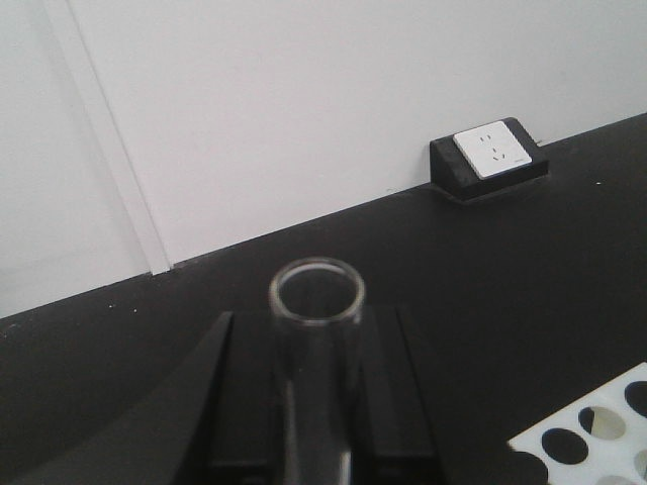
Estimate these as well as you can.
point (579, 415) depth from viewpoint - 287 mm
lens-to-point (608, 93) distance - 832 mm
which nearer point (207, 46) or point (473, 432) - point (473, 432)
